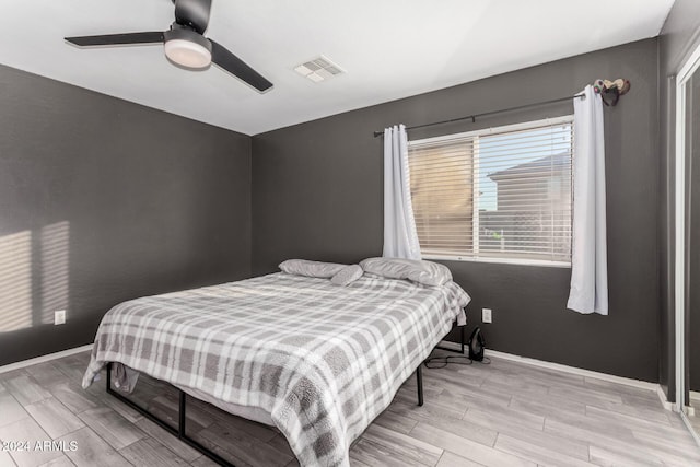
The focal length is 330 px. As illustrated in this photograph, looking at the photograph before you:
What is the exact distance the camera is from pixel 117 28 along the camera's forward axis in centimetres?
215

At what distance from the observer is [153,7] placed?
194 cm

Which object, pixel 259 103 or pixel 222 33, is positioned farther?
pixel 259 103

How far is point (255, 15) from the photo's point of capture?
2041mm

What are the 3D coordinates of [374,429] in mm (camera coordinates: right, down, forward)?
(140, 1111, 1881)

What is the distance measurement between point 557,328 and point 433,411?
4.34 feet

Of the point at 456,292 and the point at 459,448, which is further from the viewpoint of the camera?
the point at 456,292

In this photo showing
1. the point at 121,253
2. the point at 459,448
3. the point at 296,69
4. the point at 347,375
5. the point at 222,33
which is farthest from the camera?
the point at 121,253

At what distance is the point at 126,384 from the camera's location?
2096mm

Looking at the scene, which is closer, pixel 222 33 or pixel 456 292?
pixel 222 33

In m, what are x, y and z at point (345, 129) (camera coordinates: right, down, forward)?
(-0.06, -1.19, 3.79)

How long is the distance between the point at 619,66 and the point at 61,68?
4.33m

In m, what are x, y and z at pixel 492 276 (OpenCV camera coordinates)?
(1.26, 0.38, 2.92)

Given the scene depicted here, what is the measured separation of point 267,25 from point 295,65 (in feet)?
1.72

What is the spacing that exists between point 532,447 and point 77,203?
3.95 m

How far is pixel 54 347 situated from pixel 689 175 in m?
4.83

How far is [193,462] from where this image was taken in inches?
63.7

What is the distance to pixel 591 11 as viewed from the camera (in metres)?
2.05

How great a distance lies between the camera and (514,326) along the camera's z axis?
281cm

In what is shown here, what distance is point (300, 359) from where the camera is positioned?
1.36 m

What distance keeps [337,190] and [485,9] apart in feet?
7.41

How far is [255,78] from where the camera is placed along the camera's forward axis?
219 cm

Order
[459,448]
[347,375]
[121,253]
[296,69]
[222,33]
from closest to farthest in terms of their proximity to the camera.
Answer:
[347,375], [459,448], [222,33], [296,69], [121,253]
